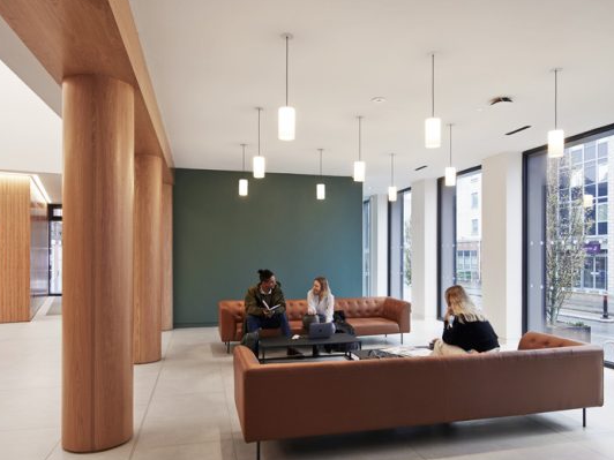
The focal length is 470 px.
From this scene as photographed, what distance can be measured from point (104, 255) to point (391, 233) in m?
11.0

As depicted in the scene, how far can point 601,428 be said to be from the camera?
4089 mm

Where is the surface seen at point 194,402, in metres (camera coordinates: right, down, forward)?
(-1.12, 1.73, 4.73)

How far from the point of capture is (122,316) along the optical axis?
366cm

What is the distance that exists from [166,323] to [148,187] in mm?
3585

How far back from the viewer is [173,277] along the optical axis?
9.34m

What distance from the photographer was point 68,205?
350cm

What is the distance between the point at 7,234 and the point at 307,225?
20.7 feet

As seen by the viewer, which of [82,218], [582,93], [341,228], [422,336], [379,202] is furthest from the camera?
[379,202]

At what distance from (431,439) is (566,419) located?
1.39 metres

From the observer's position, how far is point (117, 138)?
361cm

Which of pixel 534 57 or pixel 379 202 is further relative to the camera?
pixel 379 202

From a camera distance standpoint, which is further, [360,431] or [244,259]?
[244,259]

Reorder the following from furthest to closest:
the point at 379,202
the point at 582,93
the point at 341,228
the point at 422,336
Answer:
the point at 379,202
the point at 341,228
the point at 422,336
the point at 582,93

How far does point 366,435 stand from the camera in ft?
12.9

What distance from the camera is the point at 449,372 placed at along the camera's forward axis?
3.67 m

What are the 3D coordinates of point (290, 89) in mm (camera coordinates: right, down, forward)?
(-175, -1486, 4866)

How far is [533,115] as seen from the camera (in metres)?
5.75

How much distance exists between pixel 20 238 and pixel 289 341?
728 centimetres

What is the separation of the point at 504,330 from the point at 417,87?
16.1 ft

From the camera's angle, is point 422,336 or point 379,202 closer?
point 422,336

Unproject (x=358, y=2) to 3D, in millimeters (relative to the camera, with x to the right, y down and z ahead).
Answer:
(349, -1543, 3113)

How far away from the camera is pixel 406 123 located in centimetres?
618
